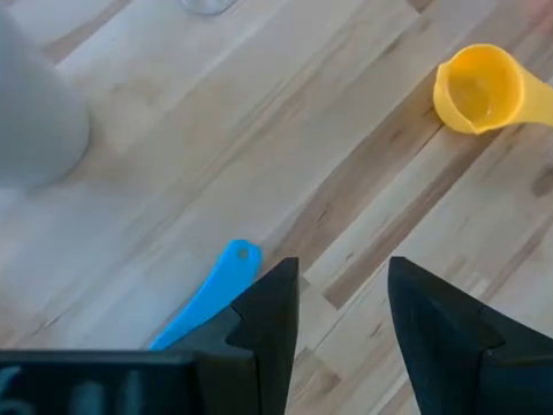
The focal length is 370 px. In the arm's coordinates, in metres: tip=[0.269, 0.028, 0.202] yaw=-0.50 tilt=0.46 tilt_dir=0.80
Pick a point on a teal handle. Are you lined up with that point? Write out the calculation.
Teal handle: pixel (211, 292)
Spot straight below the gripper: (295, 257)
Offset right in the image: about -0.067 m
Offset up in the image: about -0.026 m
Image right, in the arm's axes = (cos(yaw), sin(yaw)) = (cos(-0.50), sin(-0.50)) = (0.878, -0.479)
Image up, in the arm's axes = (-sin(yaw), cos(yaw)) = (0.479, 0.878)
Move = offset right * image right + offset up * image up = -0.067 * (0.878, -0.479) + (-0.026) * (0.479, 0.878) = (-0.071, 0.009) m
Goal = tip + move = (0.269, 0.028) + (-0.071, 0.009) = (0.198, 0.037) m
Distance to move = sqrt((-0.071)^2 + 0.009^2) = 0.072 m
Lined up (within 0.02 m)? 0.072 >= 0.02, so no
